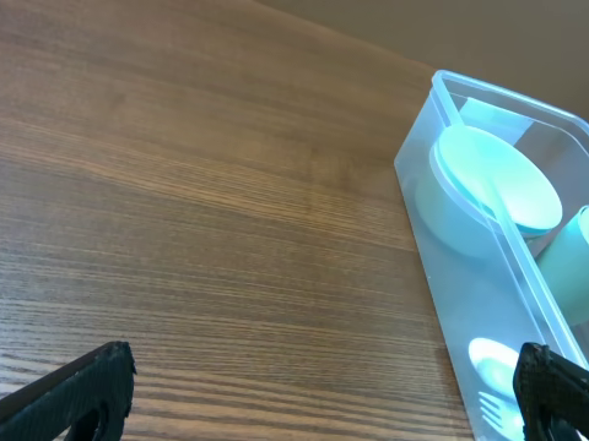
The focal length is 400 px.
From the viewpoint of this photo, the point at 163,230 is 10.5 inches away.
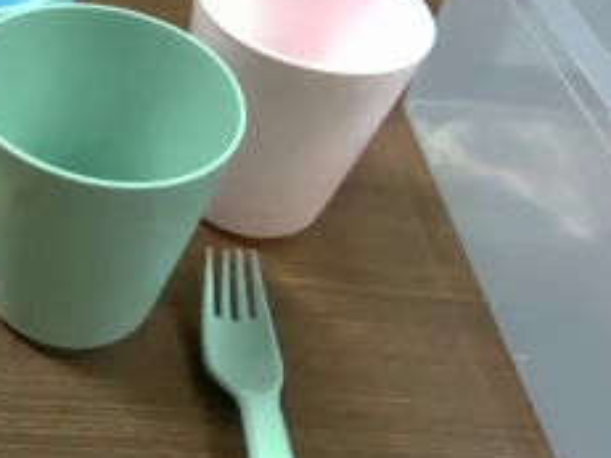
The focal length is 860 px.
From the viewpoint of this photo, the point at 469,96 is 13.7 inches away.
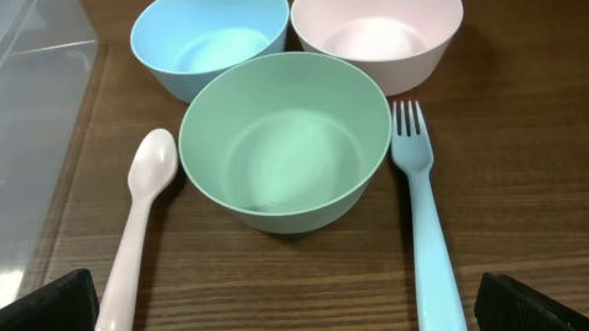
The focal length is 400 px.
From the viewpoint of this photo, the point at 584,87 is 10.8 inches away.
